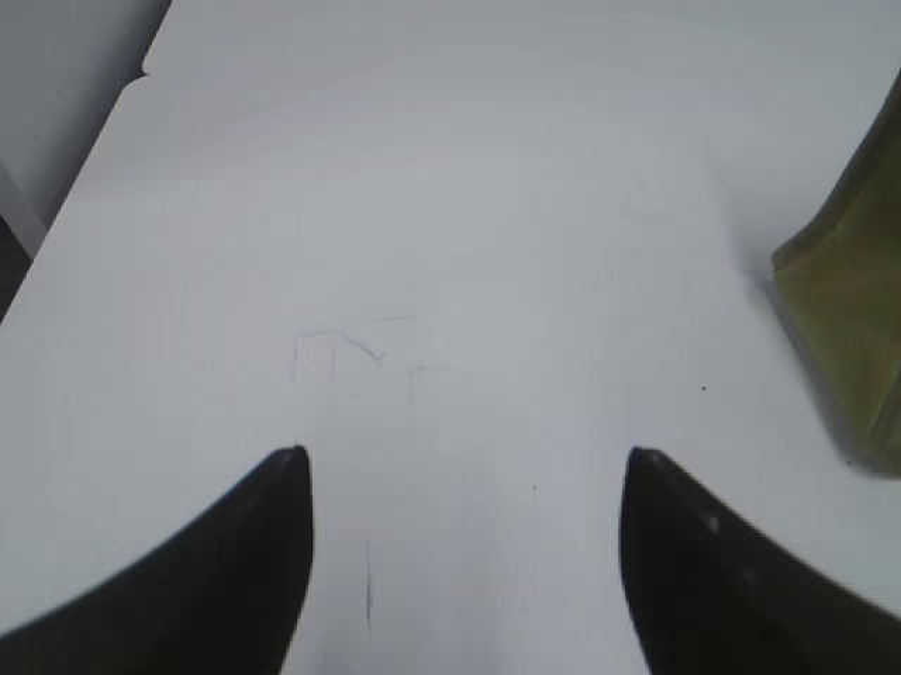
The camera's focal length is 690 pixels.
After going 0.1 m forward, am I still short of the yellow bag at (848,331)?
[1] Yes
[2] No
1
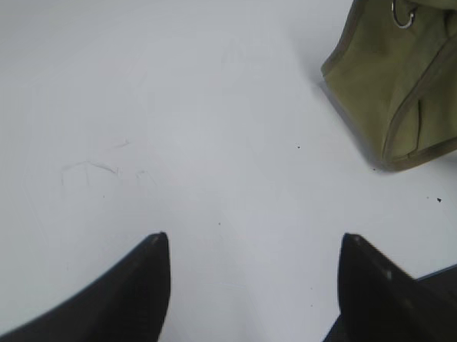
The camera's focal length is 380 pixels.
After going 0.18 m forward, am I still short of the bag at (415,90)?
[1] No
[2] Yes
2
